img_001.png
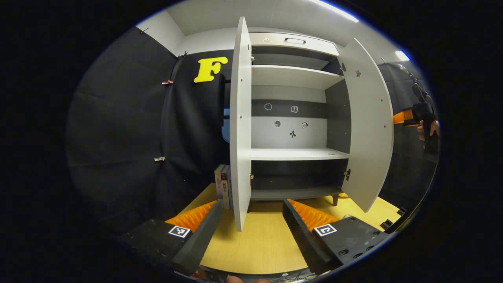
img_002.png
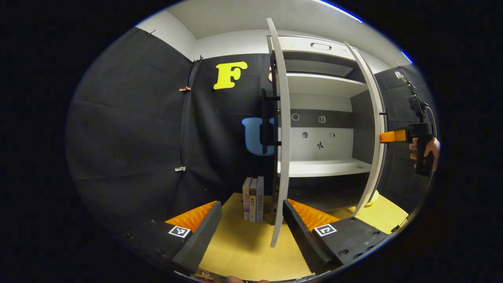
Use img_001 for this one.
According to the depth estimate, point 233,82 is 23.3 centimeters from the camera.
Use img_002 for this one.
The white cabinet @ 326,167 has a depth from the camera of 48.4 centimeters.
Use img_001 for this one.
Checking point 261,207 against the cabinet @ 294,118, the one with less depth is point 261,207.
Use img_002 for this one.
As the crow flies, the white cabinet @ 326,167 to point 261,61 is 102.5 centimeters.
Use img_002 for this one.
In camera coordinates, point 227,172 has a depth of 93.6 centimeters.
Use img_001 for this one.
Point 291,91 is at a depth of 70.5 centimeters.
